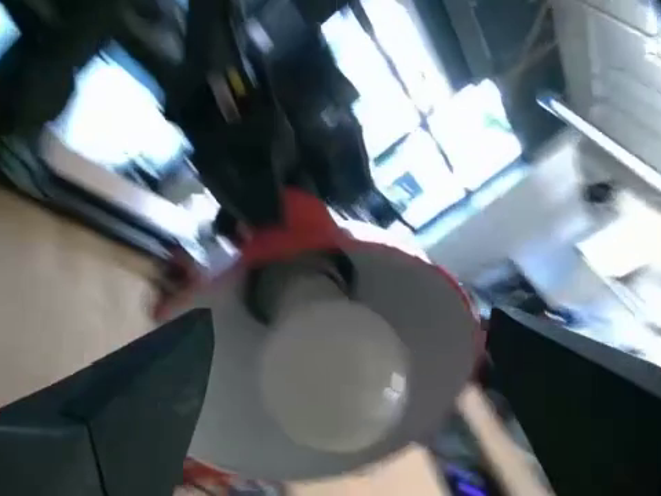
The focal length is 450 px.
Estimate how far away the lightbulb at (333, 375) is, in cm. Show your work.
Physical span ~ 6.0 cm
Endpoints: (333, 299), (333, 451)
Span in pixels = 451 - 299 = 152 px
Distance from the camera = focal length * physical span / span in pixels = 450 * 6.0 / 152 = 17.8 cm
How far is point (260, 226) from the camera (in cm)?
20.0
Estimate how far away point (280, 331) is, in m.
0.182
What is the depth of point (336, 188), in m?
0.304
